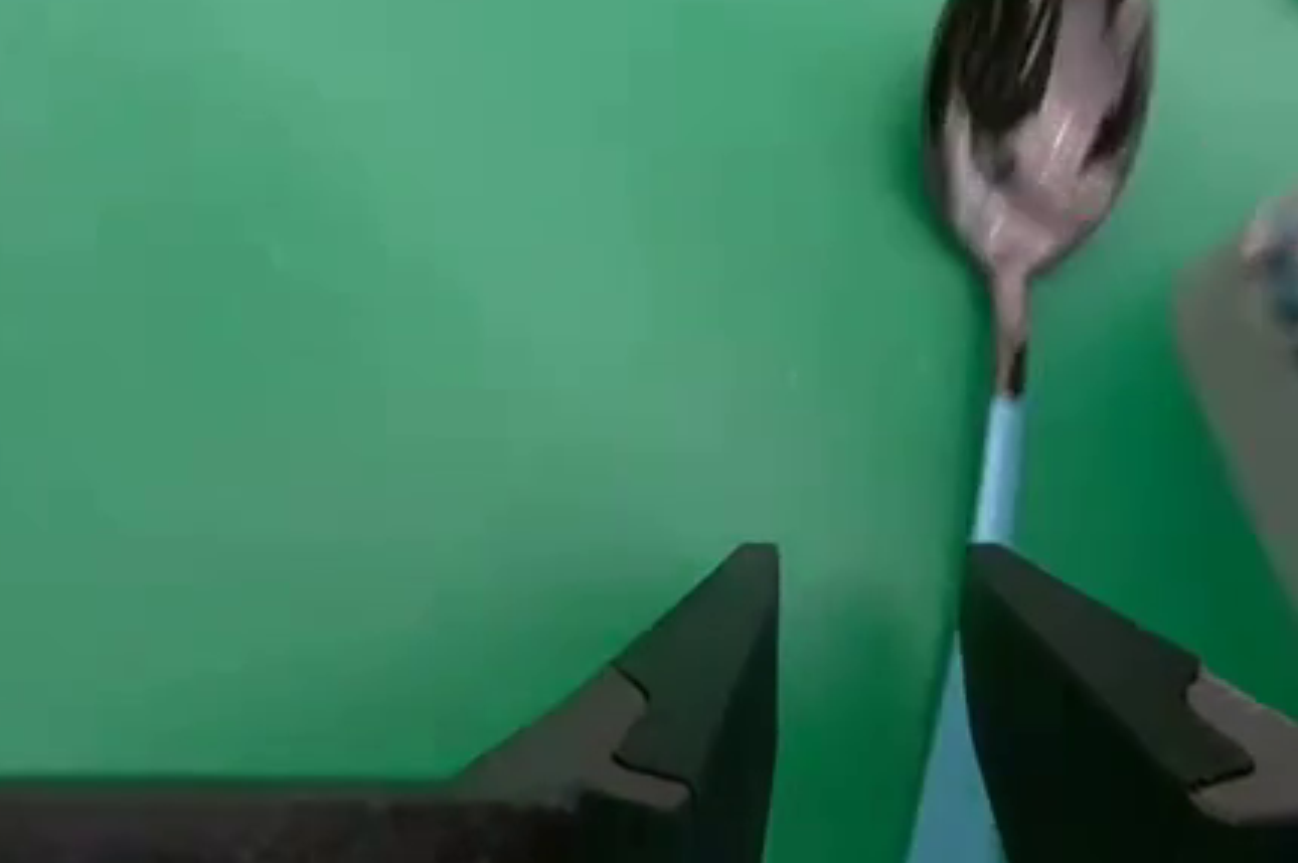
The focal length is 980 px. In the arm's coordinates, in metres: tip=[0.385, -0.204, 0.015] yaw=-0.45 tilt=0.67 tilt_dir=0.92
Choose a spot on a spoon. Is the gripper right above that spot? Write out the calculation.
Spoon: at (1036, 70)
Where the gripper would land: (841, 589)
Error right in the picture: about 0.021 m
Error up in the picture: about 0.064 m
Picture right, in the arm's axes = (cos(yaw), sin(yaw)) = (cos(-0.45), sin(-0.45)) = (0.900, -0.435)
Picture up, in the arm's axes = (-sin(yaw), cos(yaw)) = (0.435, 0.900)
Move = error right * picture right + error up * picture up = 0.021 * (0.900, -0.435) + 0.064 * (0.435, 0.900) = (0.047, 0.048) m
New position = tip + move = (0.385, -0.204) + (0.047, 0.048) = (0.432, -0.156) m
Distance to move = sqrt(0.047^2 + 0.048^2) = 0.067 m
Lined up (within 0.02 m)? 0.067 >= 0.02, so no
